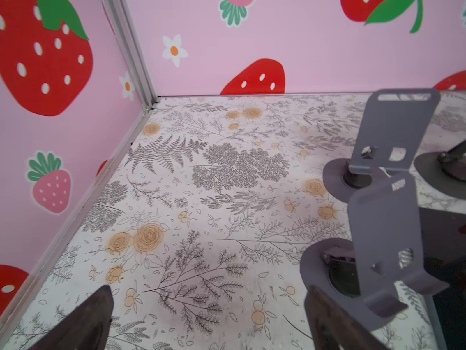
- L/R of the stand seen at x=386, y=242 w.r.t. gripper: right
